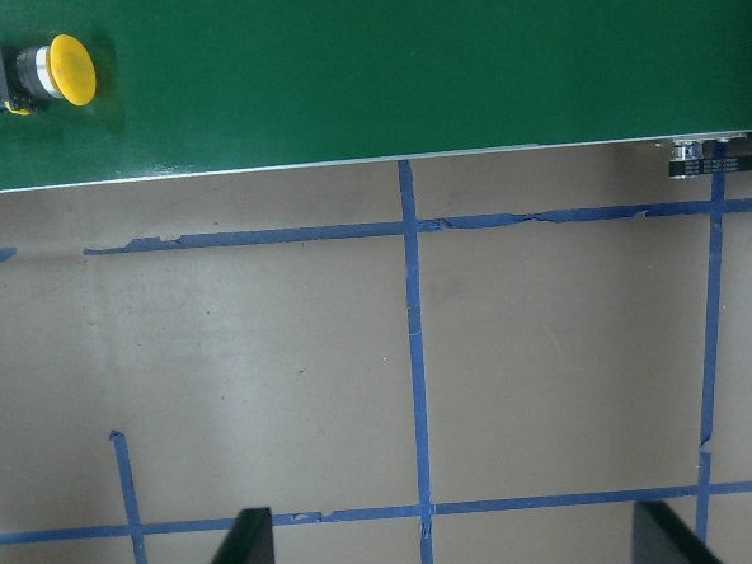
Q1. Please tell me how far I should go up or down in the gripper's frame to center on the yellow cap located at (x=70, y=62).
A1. up by 17.7 centimetres

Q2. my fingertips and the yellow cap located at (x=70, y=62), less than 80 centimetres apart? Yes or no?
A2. yes

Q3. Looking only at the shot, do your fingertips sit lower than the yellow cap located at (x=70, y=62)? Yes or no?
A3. yes

